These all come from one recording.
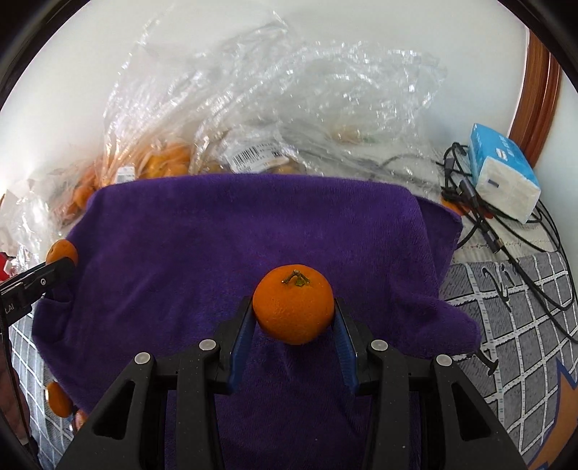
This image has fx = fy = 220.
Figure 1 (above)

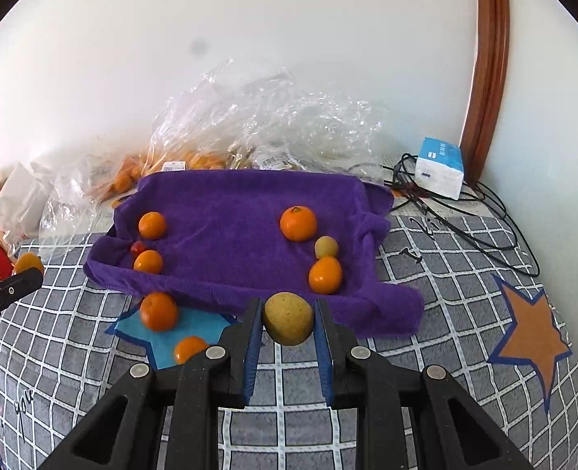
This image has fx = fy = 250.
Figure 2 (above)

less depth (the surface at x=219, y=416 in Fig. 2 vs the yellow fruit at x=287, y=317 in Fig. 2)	yellow fruit at x=287, y=317 in Fig. 2
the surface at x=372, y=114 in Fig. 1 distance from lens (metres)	0.195
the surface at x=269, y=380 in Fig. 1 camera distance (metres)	0.108
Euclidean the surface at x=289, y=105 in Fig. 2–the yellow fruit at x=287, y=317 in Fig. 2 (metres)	0.384
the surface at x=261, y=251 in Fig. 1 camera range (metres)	0.159
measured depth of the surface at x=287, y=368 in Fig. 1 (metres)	0.111
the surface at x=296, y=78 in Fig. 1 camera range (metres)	0.174
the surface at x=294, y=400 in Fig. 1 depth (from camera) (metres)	0.101
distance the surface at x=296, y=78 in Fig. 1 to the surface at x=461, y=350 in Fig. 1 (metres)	0.249
